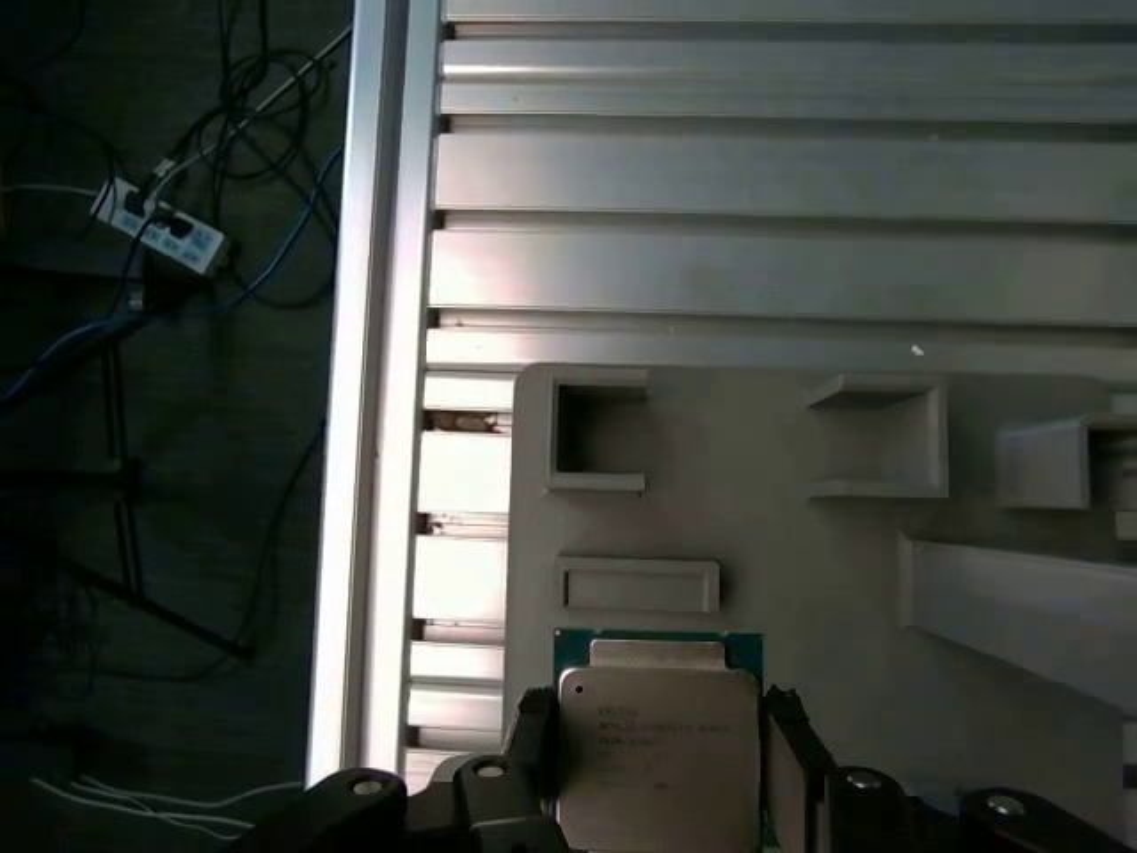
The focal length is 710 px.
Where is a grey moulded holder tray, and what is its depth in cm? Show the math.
Pixel: (885, 418)
Edges: (876, 374), (876, 496)
Span in pixels = 496 - 374 = 122 px
Actual span ~ 3.9 cm
Depth = focal length * actual span / span in pixels = 710 * 3.9 / 122 = 22.7 cm
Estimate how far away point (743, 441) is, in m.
0.258
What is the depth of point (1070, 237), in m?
0.263
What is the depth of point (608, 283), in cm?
27.3
